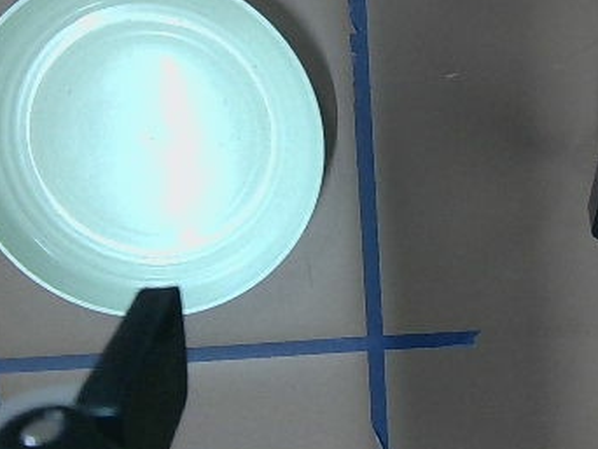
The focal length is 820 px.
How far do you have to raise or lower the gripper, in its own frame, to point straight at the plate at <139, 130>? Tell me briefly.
Go 3.5 cm down.

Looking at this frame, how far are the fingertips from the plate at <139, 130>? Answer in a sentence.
The distance separating the plate at <139, 130> from the fingertips is 33.0 cm.

